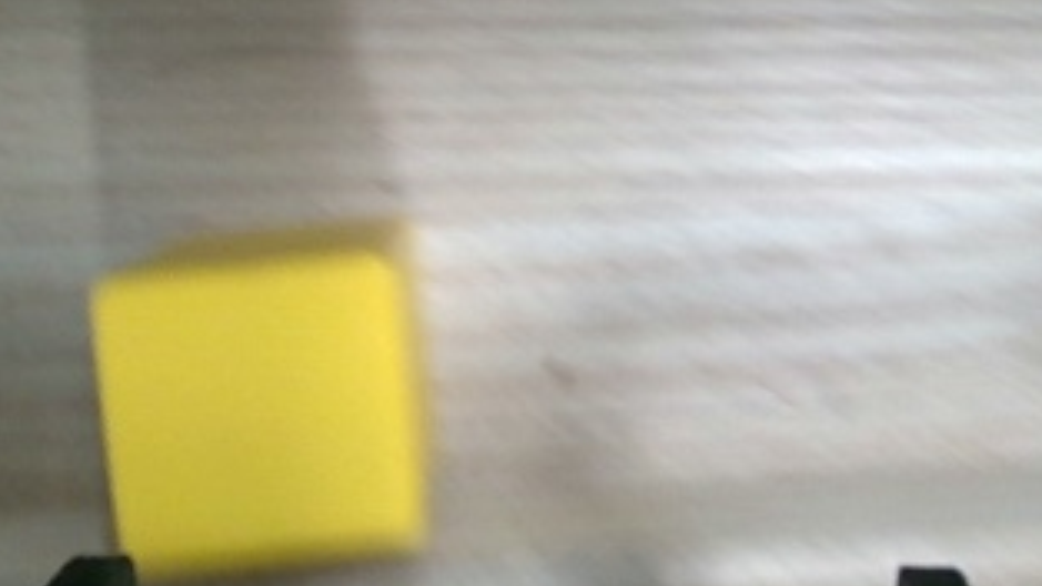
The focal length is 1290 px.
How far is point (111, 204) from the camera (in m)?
0.253
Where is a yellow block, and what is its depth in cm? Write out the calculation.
Pixel: (254, 357)
Edges: (105, 417), (416, 383)
Size in pixels = sqrt((416 - 105)**2 + (417 - 383)**2) = 313 px
Real size ~ 4.8 cm
Distance from the camera = focal length * real size / size in pixels = 1290 * 4.8 / 313 = 19.8 cm
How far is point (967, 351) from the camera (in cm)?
26.9
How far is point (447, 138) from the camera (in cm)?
25.8
